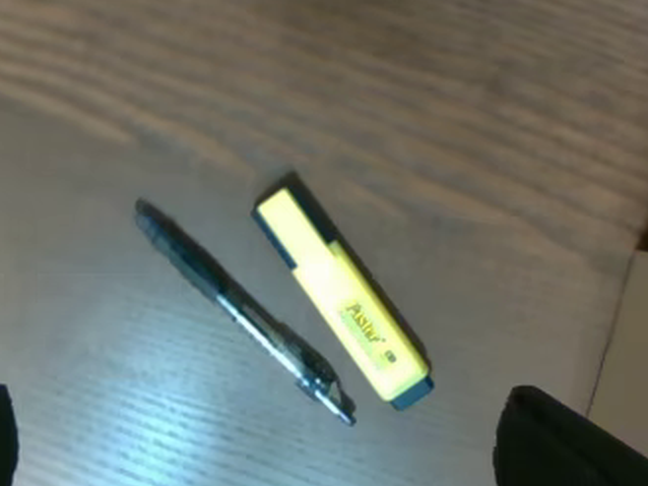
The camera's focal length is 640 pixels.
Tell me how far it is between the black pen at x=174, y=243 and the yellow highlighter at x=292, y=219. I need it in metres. 0.057m.
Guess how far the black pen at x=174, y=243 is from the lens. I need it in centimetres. 30.1cm.
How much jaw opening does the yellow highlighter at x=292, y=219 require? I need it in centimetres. 2.5cm.
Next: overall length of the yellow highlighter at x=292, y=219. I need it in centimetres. 11.8cm.
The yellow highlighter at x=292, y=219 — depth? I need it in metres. 0.290m.
